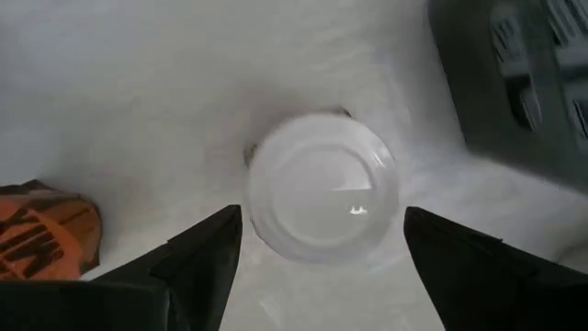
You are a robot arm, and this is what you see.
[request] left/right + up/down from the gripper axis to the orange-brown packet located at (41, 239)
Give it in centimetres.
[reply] left 13.9 centimeters, down 3.0 centimeters
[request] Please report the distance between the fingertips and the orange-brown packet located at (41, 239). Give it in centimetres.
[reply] 14.6 centimeters
